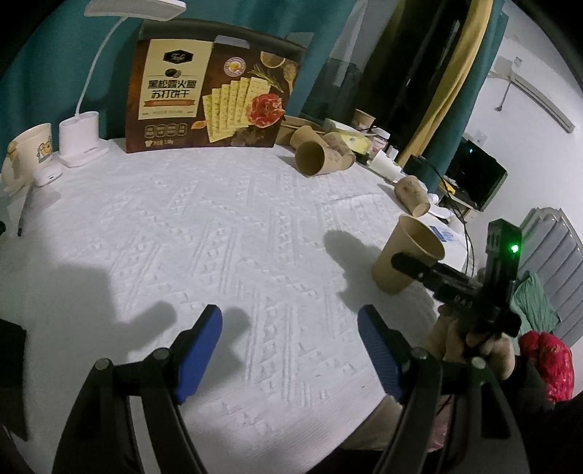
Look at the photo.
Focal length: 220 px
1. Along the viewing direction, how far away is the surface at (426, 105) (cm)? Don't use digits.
Eighty-three centimetres
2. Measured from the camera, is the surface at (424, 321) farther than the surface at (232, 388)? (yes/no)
Yes
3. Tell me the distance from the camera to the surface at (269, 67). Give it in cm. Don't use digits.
Thirty-four centimetres
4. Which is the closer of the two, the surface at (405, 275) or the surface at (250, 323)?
The surface at (250, 323)
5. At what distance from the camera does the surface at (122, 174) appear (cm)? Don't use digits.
Twenty-seven centimetres
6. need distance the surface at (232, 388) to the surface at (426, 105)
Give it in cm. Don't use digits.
One hundred thirty-three centimetres
